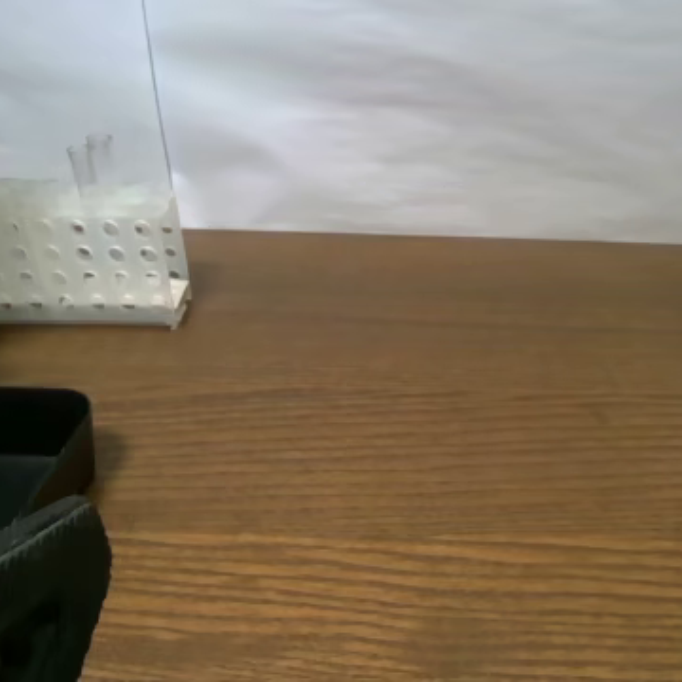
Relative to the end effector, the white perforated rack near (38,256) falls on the left.
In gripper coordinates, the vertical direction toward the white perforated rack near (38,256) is down.
